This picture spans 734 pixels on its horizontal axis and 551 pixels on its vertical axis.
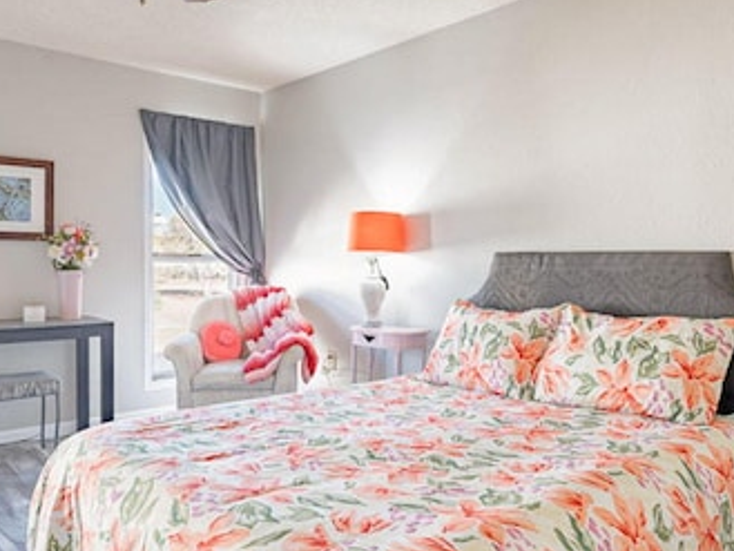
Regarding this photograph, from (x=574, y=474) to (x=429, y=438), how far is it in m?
0.53

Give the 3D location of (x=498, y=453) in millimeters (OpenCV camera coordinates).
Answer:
(404, 549, 2055)

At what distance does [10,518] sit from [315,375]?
6.89ft

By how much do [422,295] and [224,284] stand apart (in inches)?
76.7

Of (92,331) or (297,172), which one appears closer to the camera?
(92,331)

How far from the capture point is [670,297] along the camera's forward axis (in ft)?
9.50

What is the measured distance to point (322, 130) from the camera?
4.83 meters

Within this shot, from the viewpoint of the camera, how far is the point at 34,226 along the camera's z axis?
4.31m

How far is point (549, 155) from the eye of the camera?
135 inches

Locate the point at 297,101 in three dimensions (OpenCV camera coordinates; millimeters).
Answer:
(-530, -1328, 5041)

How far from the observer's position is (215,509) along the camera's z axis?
5.11 feet

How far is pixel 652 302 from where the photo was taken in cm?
295

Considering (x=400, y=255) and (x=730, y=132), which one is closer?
(x=730, y=132)

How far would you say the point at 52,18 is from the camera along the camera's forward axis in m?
3.74

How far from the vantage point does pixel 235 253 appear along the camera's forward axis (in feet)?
17.0

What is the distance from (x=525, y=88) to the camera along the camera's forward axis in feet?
11.6

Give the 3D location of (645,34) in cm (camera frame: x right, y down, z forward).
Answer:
(127, -110, 304)

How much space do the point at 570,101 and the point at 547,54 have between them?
0.29 metres

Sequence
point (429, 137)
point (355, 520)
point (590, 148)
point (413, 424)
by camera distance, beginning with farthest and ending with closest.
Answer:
1. point (429, 137)
2. point (590, 148)
3. point (413, 424)
4. point (355, 520)

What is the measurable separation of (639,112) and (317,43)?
2.06 meters

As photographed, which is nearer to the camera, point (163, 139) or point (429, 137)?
point (429, 137)

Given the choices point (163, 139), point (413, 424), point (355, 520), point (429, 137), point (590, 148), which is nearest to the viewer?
point (355, 520)

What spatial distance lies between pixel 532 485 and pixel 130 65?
4149mm
